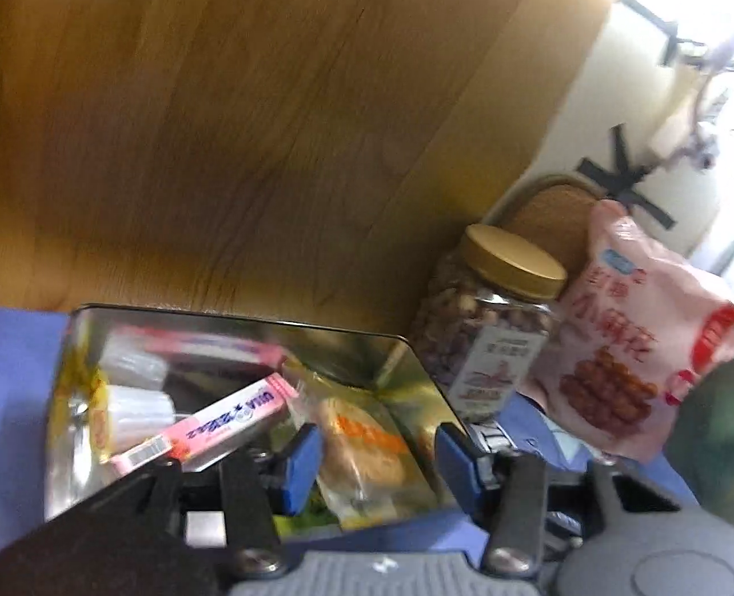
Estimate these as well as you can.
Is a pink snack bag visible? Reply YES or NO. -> YES
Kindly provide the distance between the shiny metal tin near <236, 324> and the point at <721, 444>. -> 641 millimetres
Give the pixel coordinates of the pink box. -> <214, 422>
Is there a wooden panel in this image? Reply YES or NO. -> YES
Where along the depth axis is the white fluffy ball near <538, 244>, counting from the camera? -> There isn't a white fluffy ball in this view.
